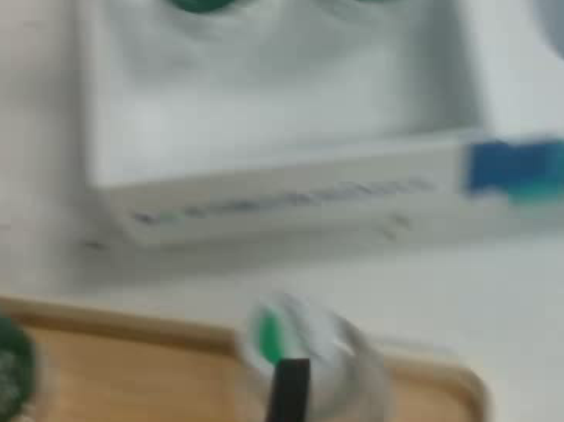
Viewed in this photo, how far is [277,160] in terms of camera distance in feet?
1.438

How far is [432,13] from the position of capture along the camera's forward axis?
1.761 feet

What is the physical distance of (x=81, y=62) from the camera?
569 mm

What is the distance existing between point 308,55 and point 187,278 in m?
0.149

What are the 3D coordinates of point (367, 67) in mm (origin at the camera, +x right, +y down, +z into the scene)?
(49, -83, 539)

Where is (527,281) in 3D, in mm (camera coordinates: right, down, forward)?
(127, 37, 478)

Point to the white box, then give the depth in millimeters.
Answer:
(330, 179), 454 millimeters

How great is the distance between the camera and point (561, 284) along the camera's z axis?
1.558 ft

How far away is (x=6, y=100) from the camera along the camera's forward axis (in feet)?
1.856

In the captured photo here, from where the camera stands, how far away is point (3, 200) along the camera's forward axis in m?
0.539

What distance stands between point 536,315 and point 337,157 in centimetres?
13.5

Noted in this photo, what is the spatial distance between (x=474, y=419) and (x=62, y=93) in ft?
0.982

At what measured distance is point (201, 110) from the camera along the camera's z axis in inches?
21.36

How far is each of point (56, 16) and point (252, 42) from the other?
4.84 inches

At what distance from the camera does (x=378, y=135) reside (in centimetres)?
52.1
